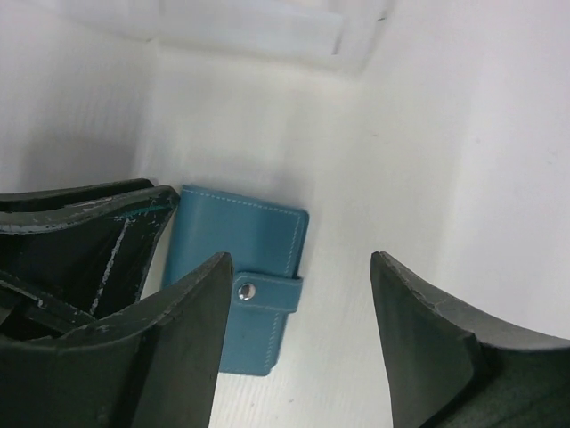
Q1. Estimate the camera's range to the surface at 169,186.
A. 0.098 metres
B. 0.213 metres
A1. B.

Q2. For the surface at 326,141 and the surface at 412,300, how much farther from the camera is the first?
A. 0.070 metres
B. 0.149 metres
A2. B.

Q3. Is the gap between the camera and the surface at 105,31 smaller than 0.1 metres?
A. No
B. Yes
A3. A.

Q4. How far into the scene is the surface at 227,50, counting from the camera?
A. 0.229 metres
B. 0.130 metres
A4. A.

